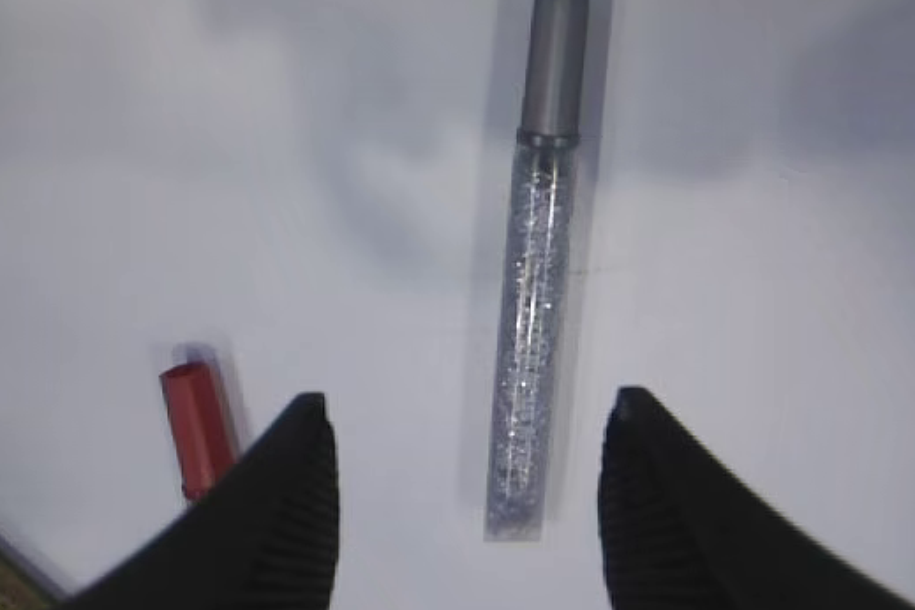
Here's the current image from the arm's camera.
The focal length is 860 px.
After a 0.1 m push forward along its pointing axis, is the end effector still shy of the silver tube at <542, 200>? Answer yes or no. no
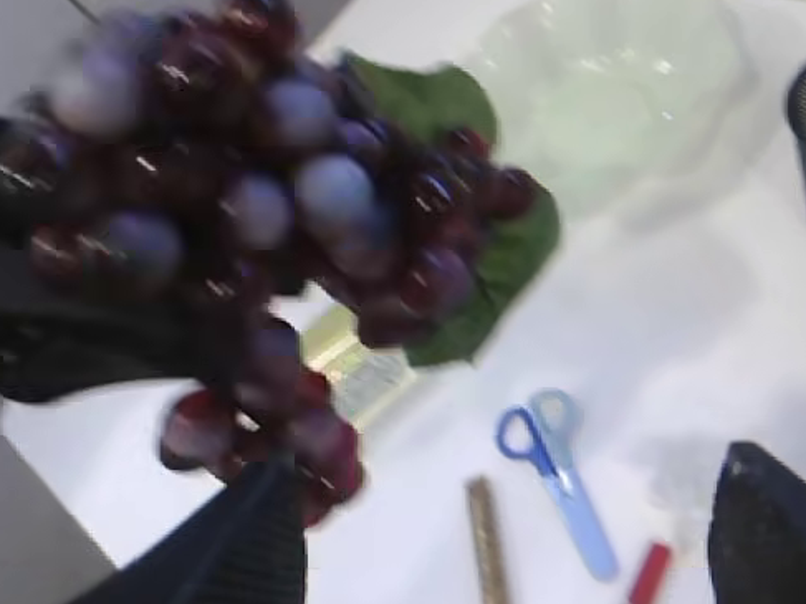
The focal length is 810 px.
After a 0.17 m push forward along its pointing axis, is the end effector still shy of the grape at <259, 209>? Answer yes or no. no
